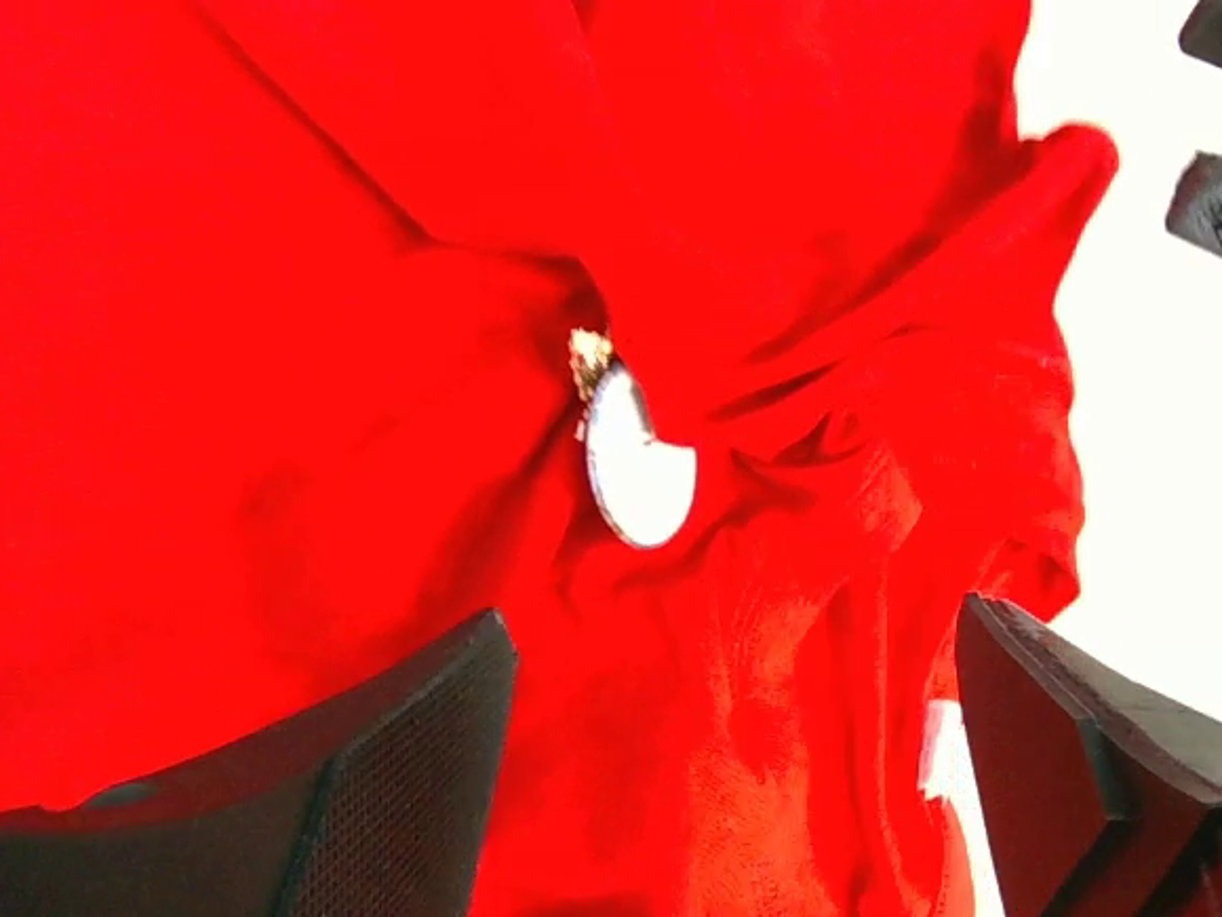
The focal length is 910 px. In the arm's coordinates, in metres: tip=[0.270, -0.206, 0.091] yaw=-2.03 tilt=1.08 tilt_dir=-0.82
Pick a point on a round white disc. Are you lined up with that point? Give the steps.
Round white disc: at (641, 469)
Going straight down, the gripper lands at: (583, 617)
Offset right in the image ≈ 0.011 m
Offset up in the image ≈ 0.034 m
Image right, in the arm's axes = (cos(yaw), sin(yaw)) = (cos(-2.03), sin(-2.03)) = (-0.443, -0.896)
Image up, in the arm's axes = (-sin(yaw), cos(yaw)) = (0.896, -0.443)
Move = offset right × image right + offset up × image up = 0.011 × (-0.443, -0.896) + 0.034 × (0.896, -0.443) = (0.026, -0.025) m
New position = tip + move = (0.270, -0.206) + (0.026, -0.025) = (0.296, -0.231) m
Distance to move = √(0.026² + (-0.025)²) = 0.036 m
Lined up (within 0.02 m)? 0.036 ≥ 0.02, so no
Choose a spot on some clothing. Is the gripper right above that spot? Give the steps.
Clothing: at (243, 230)
Going straight down, the gripper lands at: (583, 617)
Offset right in the image ≈ -0.072 m
Offset up in the image ≈ 0.075 m
Image right, in the arm's axes = (cos(yaw), sin(yaw)) = (cos(-2.03), sin(-2.03)) = (-0.443, -0.896)
Image up, in the arm's axes = (-sin(yaw), cos(yaw)) = (0.896, -0.443)
Move = offset right × image right + offset up × image up = -0.072 × (-0.443, -0.896) + 0.075 × (0.896, -0.443) = (0.099, 0.031) m
New position = tip + move = (0.270, -0.206) + (0.099, 0.031) = (0.369, -0.175) m
Distance to move = √(0.099² + 0.031²) = 0.104 m
Lined up (within 0.02 m)? 0.104 ≥ 0.02, so no
